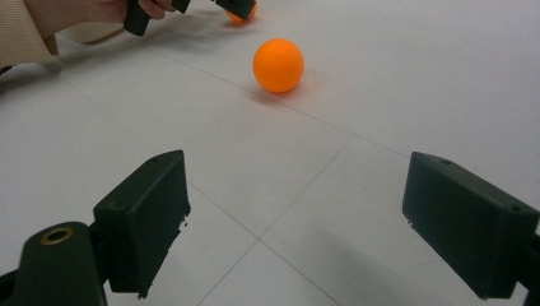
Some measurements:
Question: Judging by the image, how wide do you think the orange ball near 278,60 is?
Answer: 1.5 inches

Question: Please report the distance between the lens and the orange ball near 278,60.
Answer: 7.9 inches

